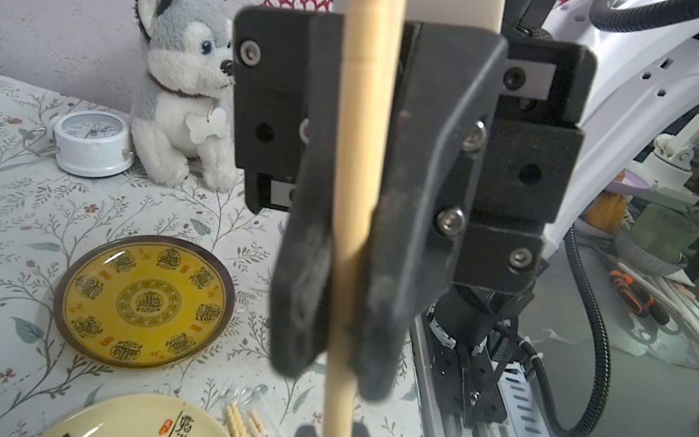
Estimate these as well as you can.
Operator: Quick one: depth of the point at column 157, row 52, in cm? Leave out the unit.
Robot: 42.5
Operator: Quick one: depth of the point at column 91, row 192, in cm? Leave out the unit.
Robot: 46.9
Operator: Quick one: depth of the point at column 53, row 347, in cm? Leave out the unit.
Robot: 32.2
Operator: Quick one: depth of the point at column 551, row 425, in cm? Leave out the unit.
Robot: 40.4
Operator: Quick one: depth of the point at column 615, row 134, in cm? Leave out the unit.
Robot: 28.1
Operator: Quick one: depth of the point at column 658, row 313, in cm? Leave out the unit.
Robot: 64.7
